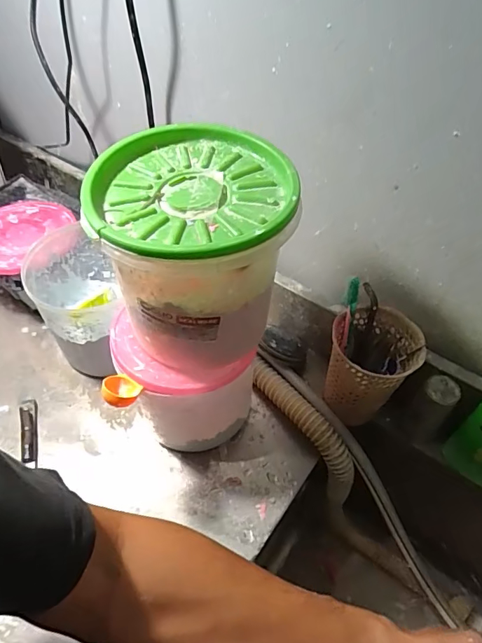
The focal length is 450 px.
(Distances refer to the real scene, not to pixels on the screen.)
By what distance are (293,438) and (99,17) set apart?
2.010 ft

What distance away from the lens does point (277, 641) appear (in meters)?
0.328

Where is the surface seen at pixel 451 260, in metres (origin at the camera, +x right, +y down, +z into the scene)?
(0.222, -0.065, 0.476)

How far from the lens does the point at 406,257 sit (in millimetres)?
503

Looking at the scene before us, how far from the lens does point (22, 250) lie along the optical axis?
2.086 feet

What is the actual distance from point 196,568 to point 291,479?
0.232 metres

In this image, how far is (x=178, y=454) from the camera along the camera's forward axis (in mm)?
565

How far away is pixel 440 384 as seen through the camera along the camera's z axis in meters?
0.525

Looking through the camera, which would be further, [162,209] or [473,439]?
[473,439]

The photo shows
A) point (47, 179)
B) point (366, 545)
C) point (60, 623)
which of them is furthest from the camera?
point (47, 179)

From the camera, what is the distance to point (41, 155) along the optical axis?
2.606ft

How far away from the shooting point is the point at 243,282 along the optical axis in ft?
1.206

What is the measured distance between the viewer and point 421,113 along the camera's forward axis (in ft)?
1.305

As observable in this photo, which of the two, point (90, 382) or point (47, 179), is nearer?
point (90, 382)

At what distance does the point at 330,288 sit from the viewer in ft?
1.928

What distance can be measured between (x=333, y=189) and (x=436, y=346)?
233 millimetres

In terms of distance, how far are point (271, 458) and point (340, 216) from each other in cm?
30.4

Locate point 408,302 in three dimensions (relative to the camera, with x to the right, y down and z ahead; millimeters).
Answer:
(201, -23, 542)

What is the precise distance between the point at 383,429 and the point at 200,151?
0.420 m

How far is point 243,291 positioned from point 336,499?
1.293 ft

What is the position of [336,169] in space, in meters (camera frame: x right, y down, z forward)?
(0.102, -0.162, 0.481)

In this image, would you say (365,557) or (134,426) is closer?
(134,426)

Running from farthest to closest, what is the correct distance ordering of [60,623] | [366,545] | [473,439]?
1. [366,545]
2. [473,439]
3. [60,623]
